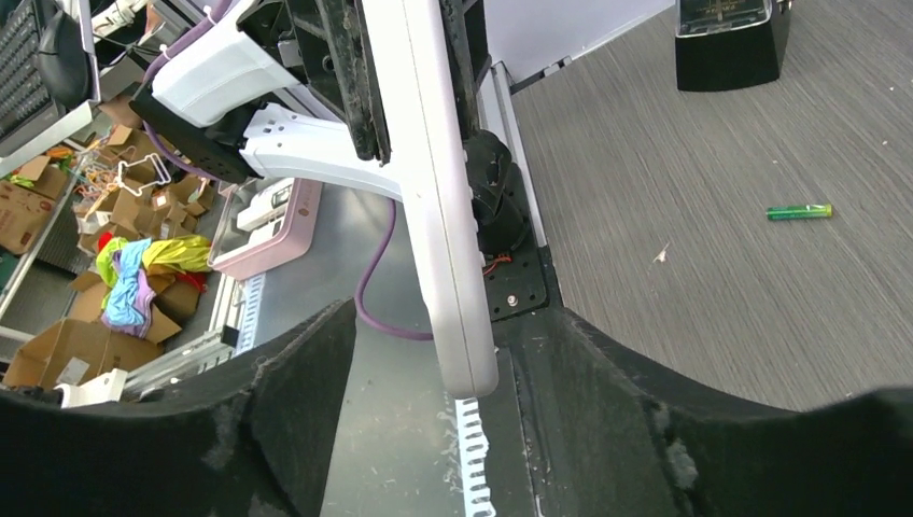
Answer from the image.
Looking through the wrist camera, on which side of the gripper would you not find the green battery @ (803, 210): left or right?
Left
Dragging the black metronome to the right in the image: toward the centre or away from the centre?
Away from the centre
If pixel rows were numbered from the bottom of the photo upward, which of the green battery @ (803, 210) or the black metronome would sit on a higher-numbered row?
The black metronome
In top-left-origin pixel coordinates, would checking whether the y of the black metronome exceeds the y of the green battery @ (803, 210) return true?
No
